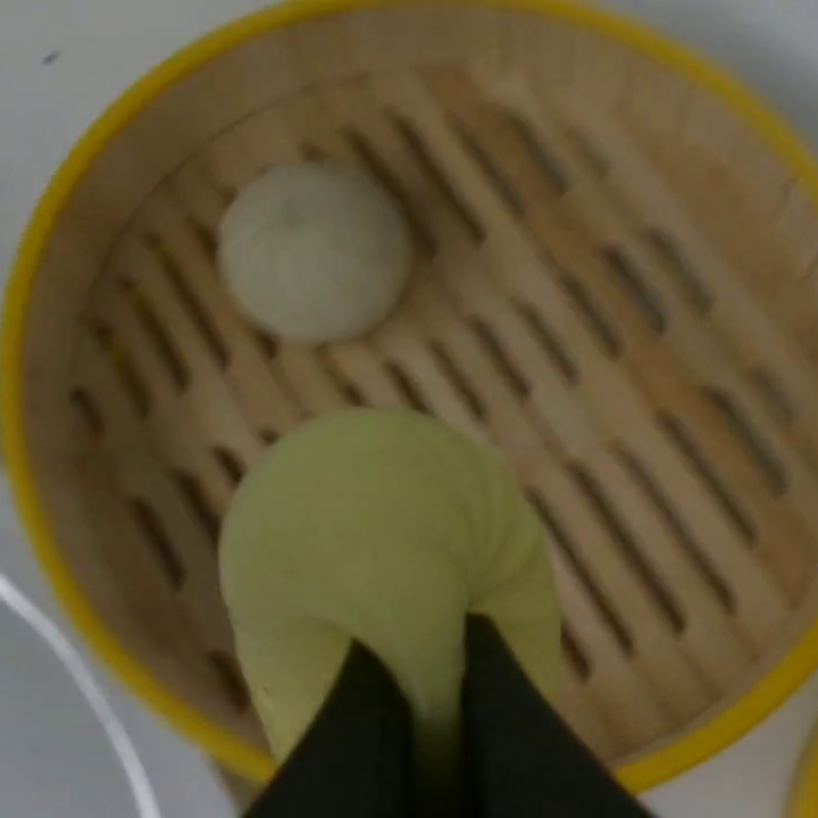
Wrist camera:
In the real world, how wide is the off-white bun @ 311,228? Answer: That'd be about 0.053 m.
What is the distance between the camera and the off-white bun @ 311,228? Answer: It's about 0.271 m away.
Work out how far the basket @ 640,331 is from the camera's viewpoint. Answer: That's 0.287 m.
